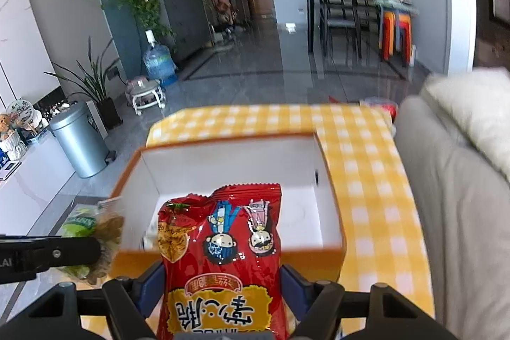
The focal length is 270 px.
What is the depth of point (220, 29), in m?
3.692
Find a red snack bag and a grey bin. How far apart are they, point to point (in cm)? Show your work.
Red snack bag: at (219, 244), depth ≈ 13.5 cm
Grey bin: at (74, 127), depth ≈ 119.3 cm
Difference across the image ≈ 90.2 cm
Depth difference = 119.3 - 13.5 = 105.8 cm
Distance = sqrt(difference across the image^2 + depth difference^2) = sqrt(90.2^2 + 105.8^2) = 139.0 cm
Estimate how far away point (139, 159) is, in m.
0.431
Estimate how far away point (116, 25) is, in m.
1.880
